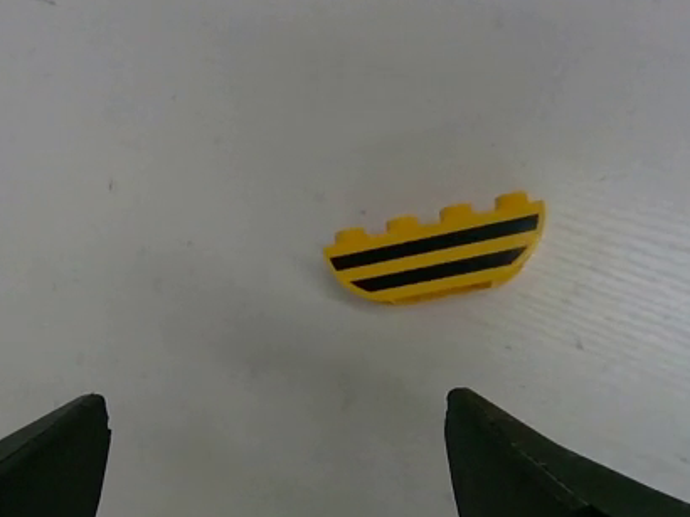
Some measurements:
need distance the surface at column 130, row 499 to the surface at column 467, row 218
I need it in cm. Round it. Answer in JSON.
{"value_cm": 16}
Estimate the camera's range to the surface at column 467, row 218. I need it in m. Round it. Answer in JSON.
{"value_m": 0.19}
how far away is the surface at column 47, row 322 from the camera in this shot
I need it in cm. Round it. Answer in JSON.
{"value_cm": 25}
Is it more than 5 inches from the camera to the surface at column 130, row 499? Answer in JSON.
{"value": true}
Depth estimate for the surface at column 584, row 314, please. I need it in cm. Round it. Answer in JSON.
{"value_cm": 21}
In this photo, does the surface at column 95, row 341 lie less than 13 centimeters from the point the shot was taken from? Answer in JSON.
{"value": false}
